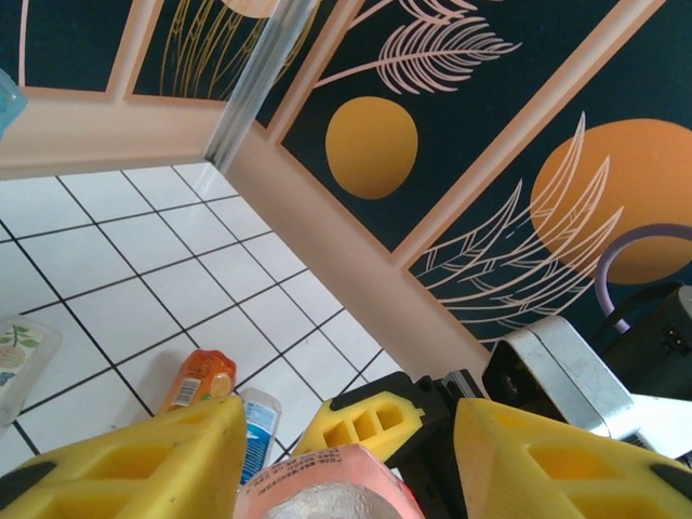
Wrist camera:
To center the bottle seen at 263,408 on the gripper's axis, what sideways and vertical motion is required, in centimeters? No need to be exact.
left: 9 centimeters; down: 28 centimeters

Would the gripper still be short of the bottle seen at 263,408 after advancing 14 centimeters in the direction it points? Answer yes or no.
yes

